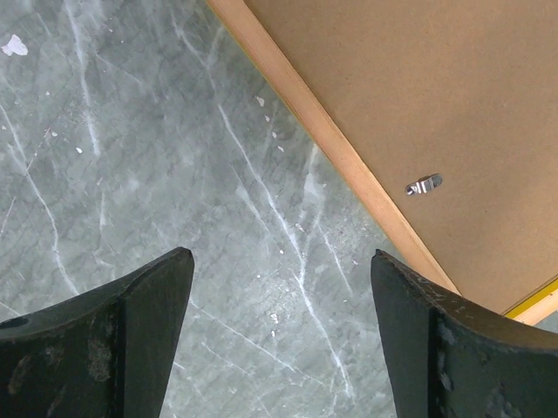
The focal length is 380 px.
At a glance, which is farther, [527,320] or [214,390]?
[214,390]

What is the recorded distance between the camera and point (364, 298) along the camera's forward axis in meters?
0.26

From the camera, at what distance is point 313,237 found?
246 millimetres

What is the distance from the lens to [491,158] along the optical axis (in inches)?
8.83

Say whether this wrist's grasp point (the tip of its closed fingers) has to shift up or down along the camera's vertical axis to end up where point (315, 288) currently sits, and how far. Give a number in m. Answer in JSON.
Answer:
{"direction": "down", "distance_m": 0.036}

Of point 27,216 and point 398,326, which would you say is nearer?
point 398,326

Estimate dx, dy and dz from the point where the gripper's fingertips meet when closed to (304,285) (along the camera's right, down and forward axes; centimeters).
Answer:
(1.7, 3.3, 10.6)

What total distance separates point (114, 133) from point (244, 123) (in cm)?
7.6

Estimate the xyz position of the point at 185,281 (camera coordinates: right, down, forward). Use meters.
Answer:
(-0.035, 0.027, 0.142)

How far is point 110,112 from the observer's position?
22.2cm

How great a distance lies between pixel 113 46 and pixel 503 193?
0.25 meters

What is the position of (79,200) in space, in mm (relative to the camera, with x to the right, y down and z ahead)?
(-122, -5, 235)

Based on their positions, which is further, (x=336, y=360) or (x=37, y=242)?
(x=336, y=360)

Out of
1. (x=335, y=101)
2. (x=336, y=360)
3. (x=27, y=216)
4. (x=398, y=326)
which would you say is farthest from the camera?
(x=336, y=360)

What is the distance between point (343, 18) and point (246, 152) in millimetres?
92

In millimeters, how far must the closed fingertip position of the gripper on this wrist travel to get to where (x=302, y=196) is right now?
94

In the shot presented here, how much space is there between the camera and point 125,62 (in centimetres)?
21.4

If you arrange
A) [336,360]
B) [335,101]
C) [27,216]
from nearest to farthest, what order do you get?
[335,101], [27,216], [336,360]

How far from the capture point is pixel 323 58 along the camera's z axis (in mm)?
207

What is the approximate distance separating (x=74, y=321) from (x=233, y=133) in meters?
0.16

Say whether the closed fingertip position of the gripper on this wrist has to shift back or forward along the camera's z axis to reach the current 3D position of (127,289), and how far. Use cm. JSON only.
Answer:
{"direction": "back", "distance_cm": 4.9}

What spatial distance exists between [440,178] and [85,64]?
0.710 ft

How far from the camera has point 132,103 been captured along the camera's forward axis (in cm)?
22.0

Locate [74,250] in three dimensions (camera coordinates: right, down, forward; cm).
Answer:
(-13.0, 2.6, 24.4)

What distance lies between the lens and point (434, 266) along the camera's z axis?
241 millimetres

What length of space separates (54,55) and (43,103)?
0.091 feet

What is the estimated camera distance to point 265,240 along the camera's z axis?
246 mm
